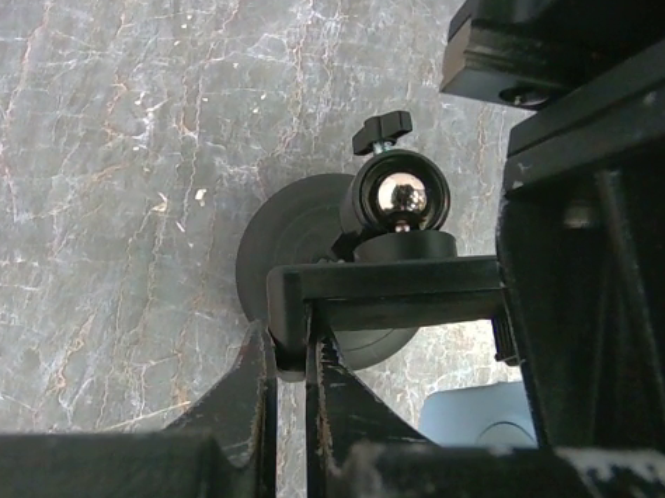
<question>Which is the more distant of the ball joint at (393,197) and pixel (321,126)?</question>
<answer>pixel (321,126)</answer>
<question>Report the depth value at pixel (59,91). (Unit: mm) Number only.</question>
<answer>344</answer>
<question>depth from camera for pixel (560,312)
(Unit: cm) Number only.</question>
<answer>8</answer>
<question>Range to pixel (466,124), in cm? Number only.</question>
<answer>35</answer>
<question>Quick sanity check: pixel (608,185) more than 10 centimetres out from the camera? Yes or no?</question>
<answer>No</answer>
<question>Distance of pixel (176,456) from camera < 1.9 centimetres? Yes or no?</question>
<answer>No</answer>
